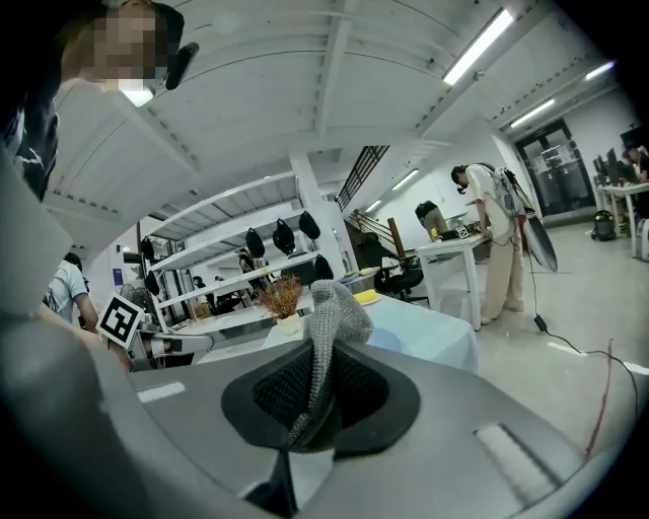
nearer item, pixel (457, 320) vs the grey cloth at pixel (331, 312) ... The grey cloth at pixel (331, 312).
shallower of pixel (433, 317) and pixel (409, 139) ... Pixel (433, 317).
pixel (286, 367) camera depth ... 2.6 inches.
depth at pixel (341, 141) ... 82.9 inches.
